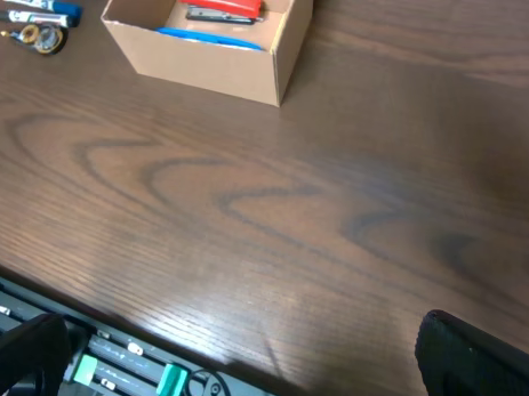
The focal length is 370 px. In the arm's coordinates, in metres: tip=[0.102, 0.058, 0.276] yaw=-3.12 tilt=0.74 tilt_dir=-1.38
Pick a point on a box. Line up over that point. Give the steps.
Box: pixel (243, 73)
Where the gripper would land: (283, 324)
Gap right in the image ≈ -0.032 m
Gap up in the image ≈ 0.252 m
Image right, in the arm's axes = (cos(yaw), sin(yaw)) = (cos(-3.12), sin(-3.12)) = (-1.000, -0.022)
Image up, in the arm's axes = (-sin(yaw), cos(yaw)) = (0.022, -1.000)
Move = gap right × image right + gap up × image up = -0.032 × (-1.000, -0.022) + 0.252 × (0.022, -1.000) = (0.038, -0.251) m
Goal = tip + move = (0.102, 0.058) + (0.038, -0.251) = (0.140, -0.193) m
Distance to move = √(0.038² + (-0.251)²) = 0.254 m
Lined up to begin with (within 0.02 m)? 0.254 ≥ 0.02, so no
